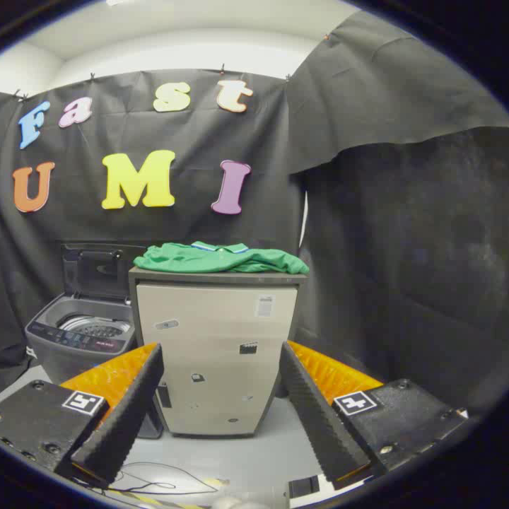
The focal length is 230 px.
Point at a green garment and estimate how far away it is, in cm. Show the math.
Position in the image: (220, 258)
Opposite edges: (137, 257), (300, 259)
Size in the image = sqrt((300 - 137)**2 + (259 - 257)**2) = 163 px
True size ~ 38.8 cm
Distance from the camera = focal length * true size / size in the image = 230 * 38.8 / 163 = 54.7 cm
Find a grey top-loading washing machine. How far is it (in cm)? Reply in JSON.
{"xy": [81, 339], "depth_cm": 45.7}
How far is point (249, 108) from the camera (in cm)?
93.5
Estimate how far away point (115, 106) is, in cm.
82.1
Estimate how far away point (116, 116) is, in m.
0.842
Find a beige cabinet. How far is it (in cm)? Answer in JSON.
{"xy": [216, 353], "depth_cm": 51.5}
